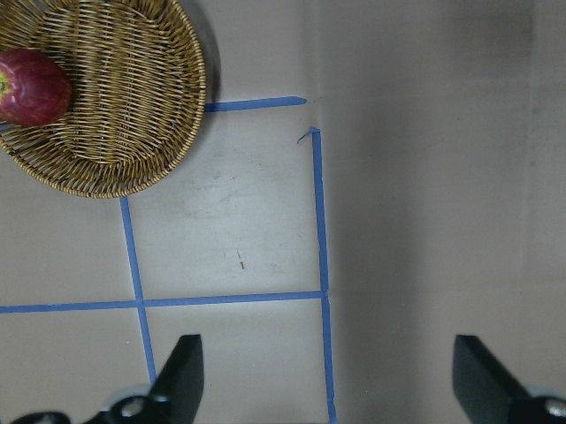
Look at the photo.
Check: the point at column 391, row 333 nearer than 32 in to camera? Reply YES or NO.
YES.

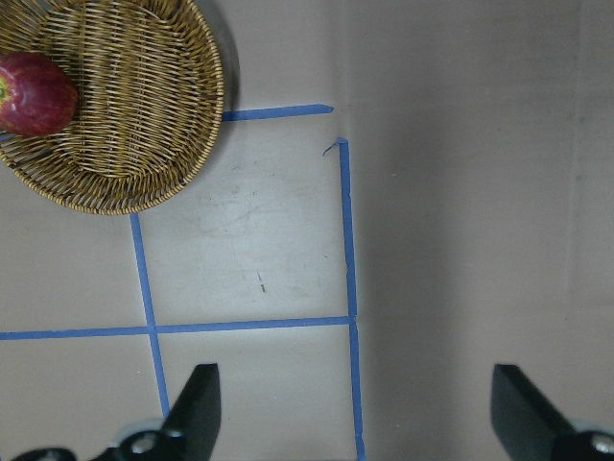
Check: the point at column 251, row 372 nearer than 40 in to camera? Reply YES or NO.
YES.

